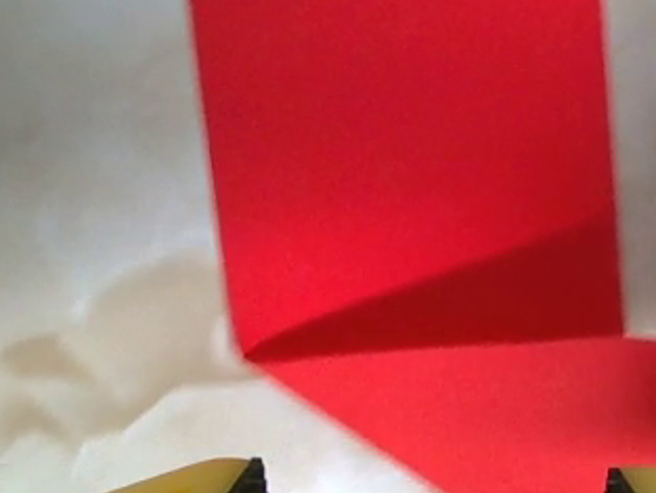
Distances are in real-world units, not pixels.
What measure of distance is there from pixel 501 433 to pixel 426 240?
50 mm

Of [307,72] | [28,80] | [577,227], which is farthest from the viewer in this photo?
[577,227]

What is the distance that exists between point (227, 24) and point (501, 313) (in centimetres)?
8.8

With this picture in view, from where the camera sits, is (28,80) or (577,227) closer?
(28,80)

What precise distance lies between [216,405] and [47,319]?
0.114 ft

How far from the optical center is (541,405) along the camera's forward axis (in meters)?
0.20

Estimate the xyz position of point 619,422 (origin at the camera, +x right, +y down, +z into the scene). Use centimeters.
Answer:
(7.5, 4.5, 20.6)

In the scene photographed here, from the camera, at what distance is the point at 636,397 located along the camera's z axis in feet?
0.68

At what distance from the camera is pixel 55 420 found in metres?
0.15

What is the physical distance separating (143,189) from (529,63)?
0.302 ft

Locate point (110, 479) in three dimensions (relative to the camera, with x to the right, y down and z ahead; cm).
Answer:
(-3.8, 4.1, 15.4)

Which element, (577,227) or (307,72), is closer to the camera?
(307,72)

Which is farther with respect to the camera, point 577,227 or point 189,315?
point 577,227

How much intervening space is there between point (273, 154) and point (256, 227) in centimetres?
1.5

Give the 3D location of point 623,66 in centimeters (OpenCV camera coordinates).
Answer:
(7.5, -4.6, 20.0)

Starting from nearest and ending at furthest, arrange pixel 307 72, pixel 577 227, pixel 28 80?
pixel 28 80
pixel 307 72
pixel 577 227

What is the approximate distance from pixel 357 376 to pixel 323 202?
37 millimetres

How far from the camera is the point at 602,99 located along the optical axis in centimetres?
19.7

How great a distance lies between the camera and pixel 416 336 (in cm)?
17.9

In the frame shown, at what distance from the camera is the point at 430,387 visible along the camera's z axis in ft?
0.59

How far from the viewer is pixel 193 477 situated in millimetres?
88

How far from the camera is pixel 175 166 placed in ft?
0.51

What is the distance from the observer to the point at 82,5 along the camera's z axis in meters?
0.14
